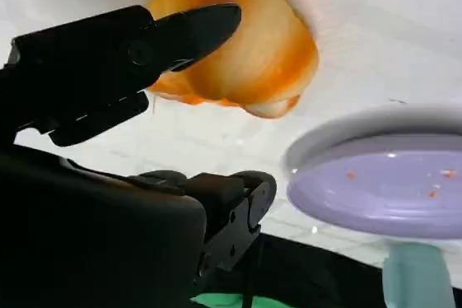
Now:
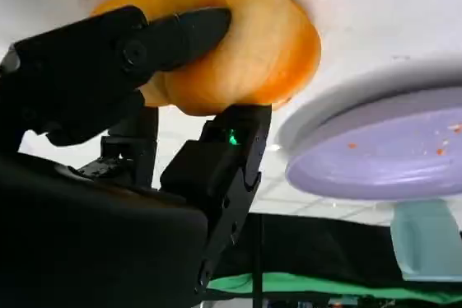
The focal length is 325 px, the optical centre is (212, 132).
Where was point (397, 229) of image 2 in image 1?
[389, 269]
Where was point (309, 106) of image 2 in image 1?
[314, 132]
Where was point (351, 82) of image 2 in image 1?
[352, 116]
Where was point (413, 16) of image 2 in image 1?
[406, 68]
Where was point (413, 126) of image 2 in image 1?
[407, 165]
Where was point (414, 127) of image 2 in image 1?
[408, 166]
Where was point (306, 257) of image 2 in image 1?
[298, 287]
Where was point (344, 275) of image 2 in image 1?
out of view
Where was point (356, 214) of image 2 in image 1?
[352, 249]
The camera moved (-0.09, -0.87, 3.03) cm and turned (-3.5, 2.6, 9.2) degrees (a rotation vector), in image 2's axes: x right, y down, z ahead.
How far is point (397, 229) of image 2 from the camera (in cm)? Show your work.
Match in image 1: (389, 269)
Lens distortion: small
Corrected for the turn = (389, 269) rotated by (3.5, -2.6, -9.2) degrees = (384, 216)
Shift in x = 384 − 397 = -13 px
Pixels from centre = 384 − 212 = 172 px
Depth = (focal length × move right − pixels from centre × move ahead) / shift = (325 × (-0.09) − 172 × 3.03) / (-13) = (-29.25 − 521.16) / (-13) = -550.41 / (-13) = 42.3 cm
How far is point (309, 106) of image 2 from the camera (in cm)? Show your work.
Match in image 1: (314, 132)
Lens distortion: small
Corrected for the turn = (314, 132) rotated by (3.5, -2.6, -9.2) degrees = (296, 97)
Shift in x = 296 − 309 = -13 px
Pixels from centre = 296 − 212 = 84 px
Depth = (focal length × move right − pixels from centre × move ahead) / shift = (325 × (-0.09) − 84 × 3.03) / (-13) = (-29.25 − 254.52) / (-13) = -283.77 / (-13) = 21.8 cm
